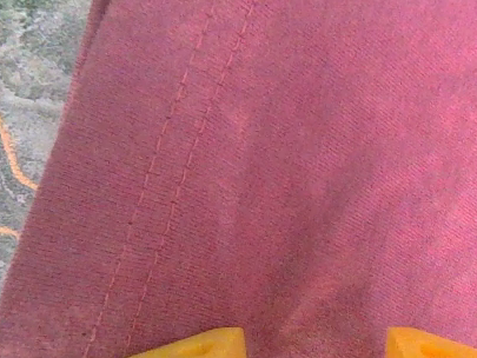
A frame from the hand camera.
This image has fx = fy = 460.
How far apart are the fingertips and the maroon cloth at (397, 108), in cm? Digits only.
5.4
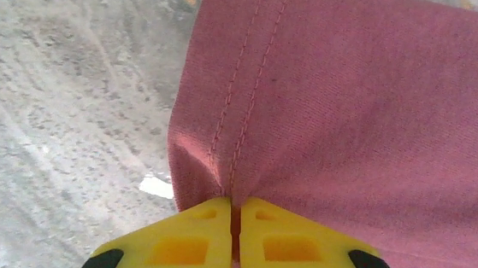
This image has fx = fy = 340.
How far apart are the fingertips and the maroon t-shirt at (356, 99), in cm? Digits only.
4.9
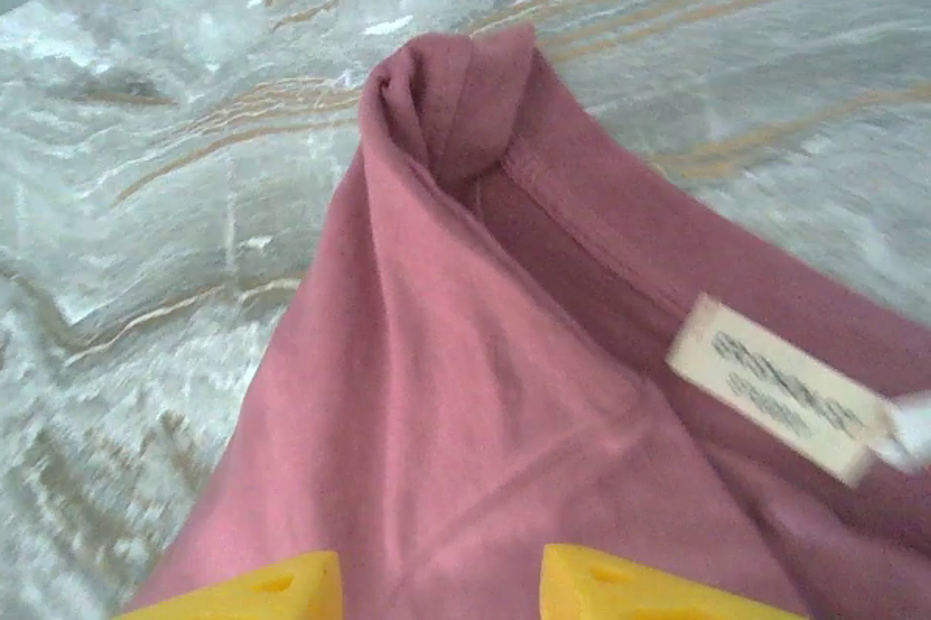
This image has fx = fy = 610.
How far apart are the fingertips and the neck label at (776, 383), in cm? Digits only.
8.0
